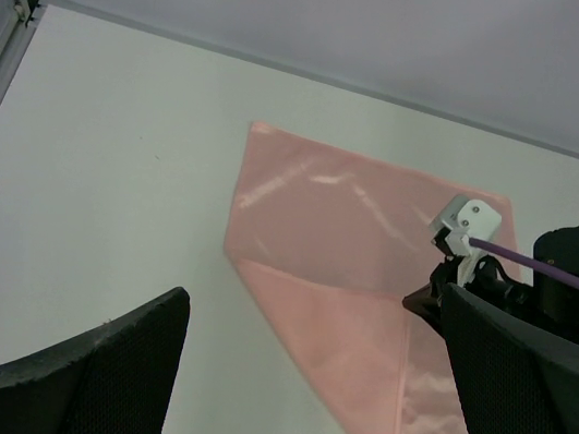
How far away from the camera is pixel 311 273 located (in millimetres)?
581

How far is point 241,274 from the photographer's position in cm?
55.3

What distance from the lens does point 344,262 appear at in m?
0.603

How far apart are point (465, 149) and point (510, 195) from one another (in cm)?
12.0

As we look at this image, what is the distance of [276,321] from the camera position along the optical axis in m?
0.537

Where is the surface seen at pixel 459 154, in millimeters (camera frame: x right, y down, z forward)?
(317, -117, 781)

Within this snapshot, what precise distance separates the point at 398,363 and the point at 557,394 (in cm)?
52.0

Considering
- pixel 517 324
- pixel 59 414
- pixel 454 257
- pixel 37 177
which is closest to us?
pixel 59 414

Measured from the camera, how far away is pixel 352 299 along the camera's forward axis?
58.0 centimetres

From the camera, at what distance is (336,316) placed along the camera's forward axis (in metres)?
0.562

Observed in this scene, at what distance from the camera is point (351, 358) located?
1.775ft

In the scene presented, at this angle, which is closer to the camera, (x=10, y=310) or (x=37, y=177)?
(x=10, y=310)

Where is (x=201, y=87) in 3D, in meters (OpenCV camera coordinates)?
(-0.136, -0.200, 0.680)

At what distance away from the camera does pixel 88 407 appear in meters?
0.086

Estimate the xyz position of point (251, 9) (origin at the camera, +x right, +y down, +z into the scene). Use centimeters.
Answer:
(-5.9, -32.4, 68.0)

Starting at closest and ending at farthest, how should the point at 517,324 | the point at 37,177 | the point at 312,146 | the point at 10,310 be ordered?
the point at 517,324, the point at 10,310, the point at 37,177, the point at 312,146

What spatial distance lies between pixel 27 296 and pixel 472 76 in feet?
2.494

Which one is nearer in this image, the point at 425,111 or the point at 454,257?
the point at 454,257

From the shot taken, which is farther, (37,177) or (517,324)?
(37,177)

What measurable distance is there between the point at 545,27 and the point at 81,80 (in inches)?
28.16

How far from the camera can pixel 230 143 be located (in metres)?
0.645

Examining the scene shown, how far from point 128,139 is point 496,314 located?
1.905 ft

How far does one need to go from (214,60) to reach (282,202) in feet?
0.906
